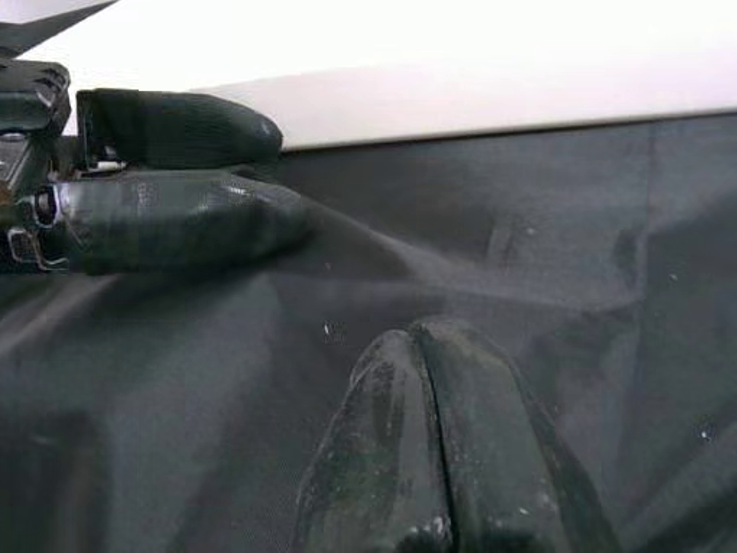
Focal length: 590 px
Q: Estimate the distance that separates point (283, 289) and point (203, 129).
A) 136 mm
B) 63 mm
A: B
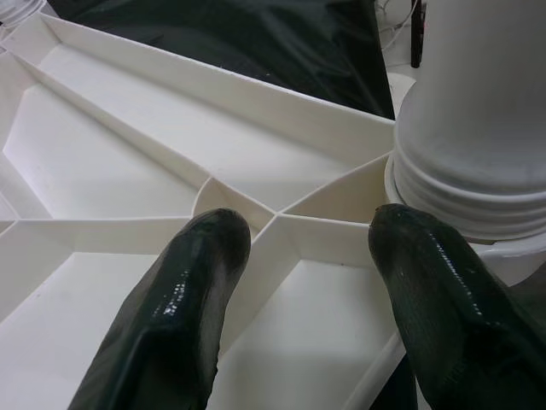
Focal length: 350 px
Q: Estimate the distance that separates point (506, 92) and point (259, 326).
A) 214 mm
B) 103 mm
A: B
